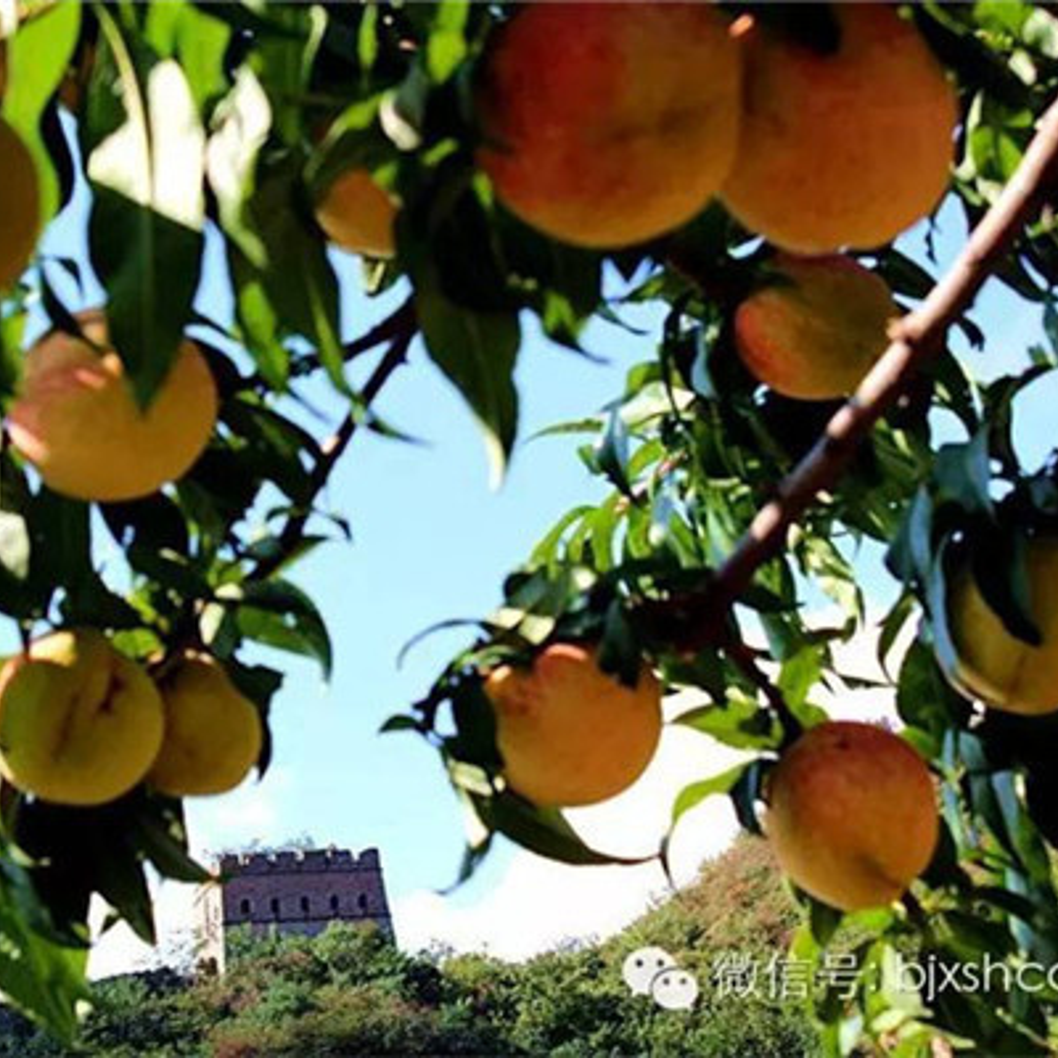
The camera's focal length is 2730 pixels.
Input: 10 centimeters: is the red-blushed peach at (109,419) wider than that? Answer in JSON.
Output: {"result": false}
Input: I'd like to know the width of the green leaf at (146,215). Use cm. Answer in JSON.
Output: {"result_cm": 3}
